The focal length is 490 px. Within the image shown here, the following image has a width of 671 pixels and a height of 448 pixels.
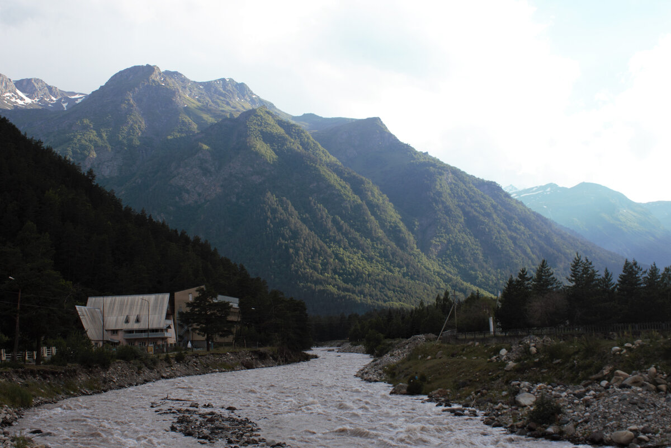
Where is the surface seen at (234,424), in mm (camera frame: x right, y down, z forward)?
(-6725, 13319, 32562)

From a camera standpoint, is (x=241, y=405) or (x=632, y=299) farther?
(x=632, y=299)

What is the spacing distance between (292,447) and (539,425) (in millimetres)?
13867

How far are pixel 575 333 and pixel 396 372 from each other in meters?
22.8

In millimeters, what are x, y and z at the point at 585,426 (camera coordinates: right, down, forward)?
(13195, 10683, 25828)

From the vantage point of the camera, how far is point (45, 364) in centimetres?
5081

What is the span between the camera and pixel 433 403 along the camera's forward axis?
3991 centimetres

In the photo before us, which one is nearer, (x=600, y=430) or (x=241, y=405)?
(x=600, y=430)

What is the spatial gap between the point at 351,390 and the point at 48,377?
96.1 ft

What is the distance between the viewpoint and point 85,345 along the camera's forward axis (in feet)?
193

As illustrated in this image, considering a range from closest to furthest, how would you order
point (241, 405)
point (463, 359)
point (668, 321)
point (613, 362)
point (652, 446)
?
point (652, 446) → point (613, 362) → point (241, 405) → point (463, 359) → point (668, 321)

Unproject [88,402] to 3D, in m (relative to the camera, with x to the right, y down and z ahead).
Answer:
(-21.50, 15.52, 42.47)

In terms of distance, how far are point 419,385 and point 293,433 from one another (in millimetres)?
19869

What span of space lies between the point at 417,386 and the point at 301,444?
22094 mm

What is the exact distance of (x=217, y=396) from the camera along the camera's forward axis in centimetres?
4759

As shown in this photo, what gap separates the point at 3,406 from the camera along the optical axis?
34.4 meters

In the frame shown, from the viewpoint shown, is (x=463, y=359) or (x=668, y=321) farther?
(x=668, y=321)

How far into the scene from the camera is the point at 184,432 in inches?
1178

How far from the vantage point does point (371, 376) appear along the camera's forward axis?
217 feet

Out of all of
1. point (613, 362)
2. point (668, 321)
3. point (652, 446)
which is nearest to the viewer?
point (652, 446)

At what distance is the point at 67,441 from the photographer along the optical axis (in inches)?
1091

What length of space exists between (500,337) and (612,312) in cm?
1822

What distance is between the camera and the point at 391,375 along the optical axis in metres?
62.1
